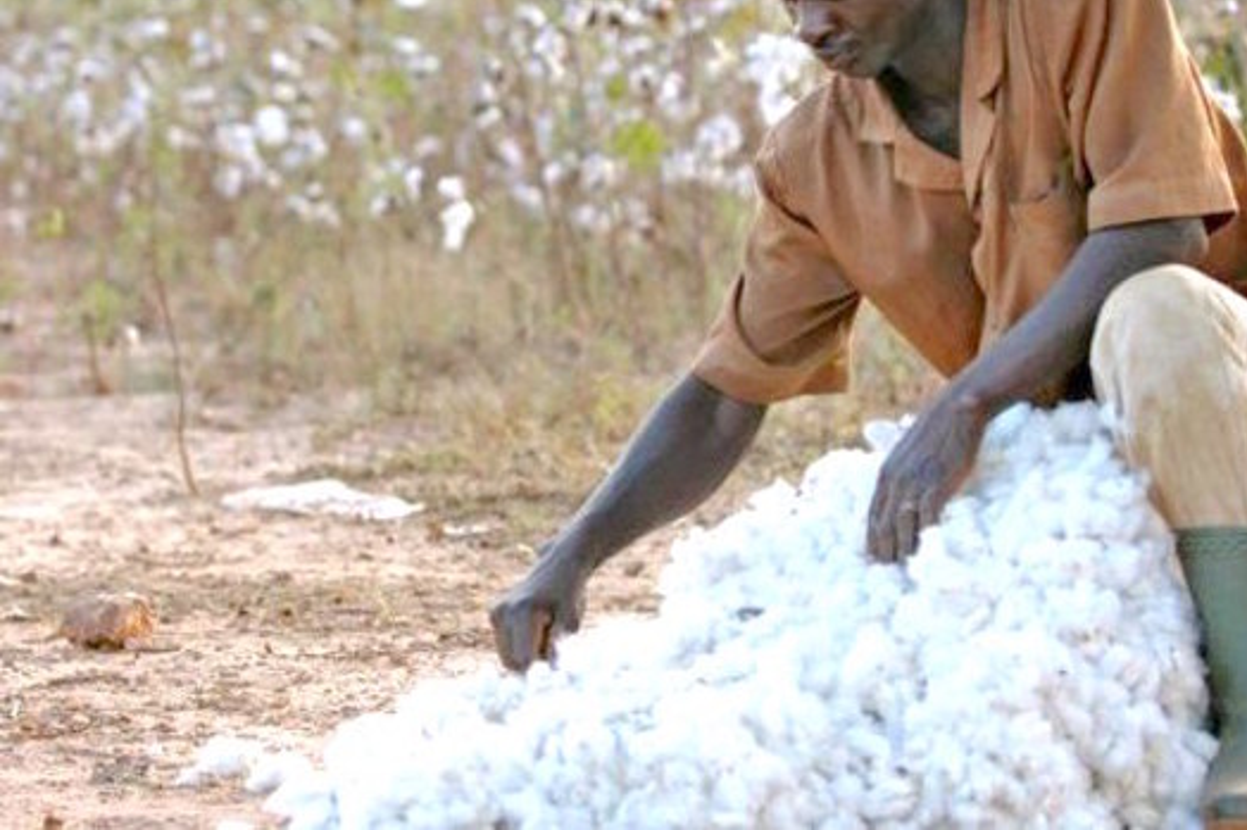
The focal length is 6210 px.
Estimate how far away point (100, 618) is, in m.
9.292
